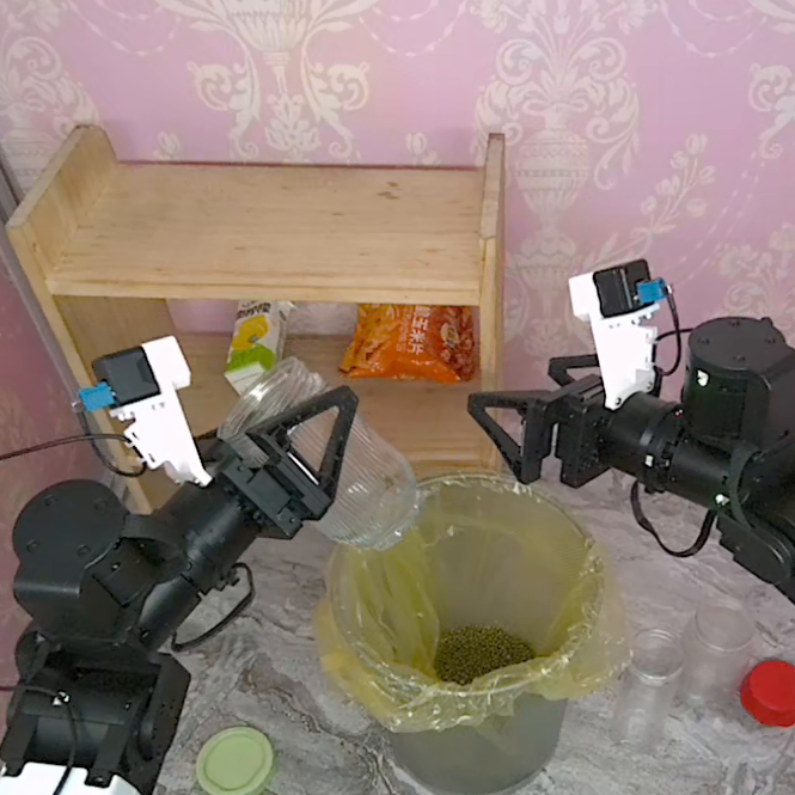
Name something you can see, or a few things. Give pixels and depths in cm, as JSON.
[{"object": "mesh trash bin", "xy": [500, 751], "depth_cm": 82.1}]
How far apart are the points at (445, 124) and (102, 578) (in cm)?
65.6
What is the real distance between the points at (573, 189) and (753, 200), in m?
0.20
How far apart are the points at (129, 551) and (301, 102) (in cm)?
62.3
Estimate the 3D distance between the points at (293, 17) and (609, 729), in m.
0.78
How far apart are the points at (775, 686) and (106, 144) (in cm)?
87.9
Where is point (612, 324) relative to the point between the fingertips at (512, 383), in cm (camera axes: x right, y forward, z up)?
6.5, -8.9, 2.5
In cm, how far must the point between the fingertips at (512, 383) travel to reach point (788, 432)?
22.8
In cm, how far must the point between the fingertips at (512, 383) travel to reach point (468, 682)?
23.3
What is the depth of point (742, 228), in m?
1.01
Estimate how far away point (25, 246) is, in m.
0.73
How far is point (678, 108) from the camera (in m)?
0.91
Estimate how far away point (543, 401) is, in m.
0.58
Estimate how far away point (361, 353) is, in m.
0.97
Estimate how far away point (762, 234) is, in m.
1.02
